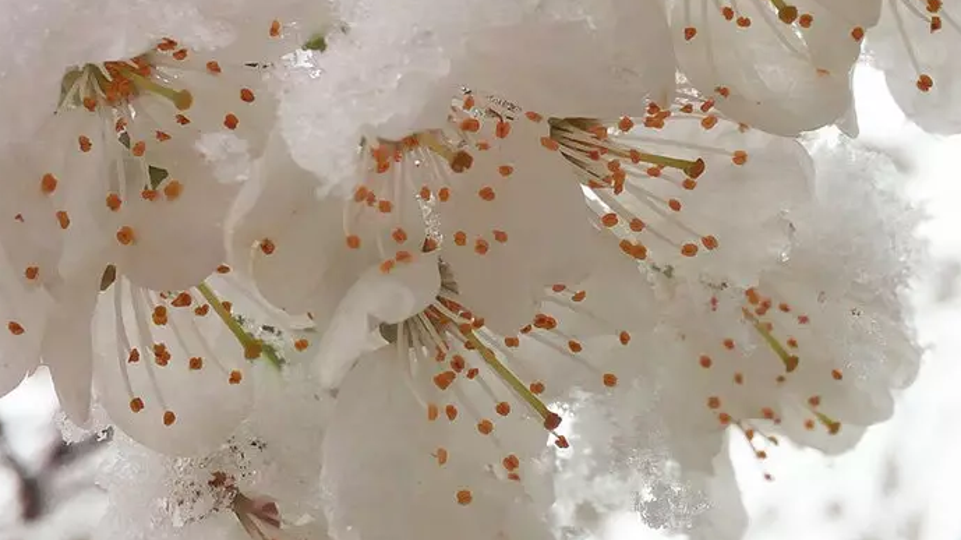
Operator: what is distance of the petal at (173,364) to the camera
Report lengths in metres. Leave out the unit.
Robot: 0.139
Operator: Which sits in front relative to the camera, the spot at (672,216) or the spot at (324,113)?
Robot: spot at (324,113)
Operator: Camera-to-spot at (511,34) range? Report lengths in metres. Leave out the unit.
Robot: 0.118
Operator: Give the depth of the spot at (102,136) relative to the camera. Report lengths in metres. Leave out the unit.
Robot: 0.130
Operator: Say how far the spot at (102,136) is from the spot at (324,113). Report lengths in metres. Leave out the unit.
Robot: 0.024
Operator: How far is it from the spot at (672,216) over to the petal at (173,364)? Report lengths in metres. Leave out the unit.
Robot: 0.045
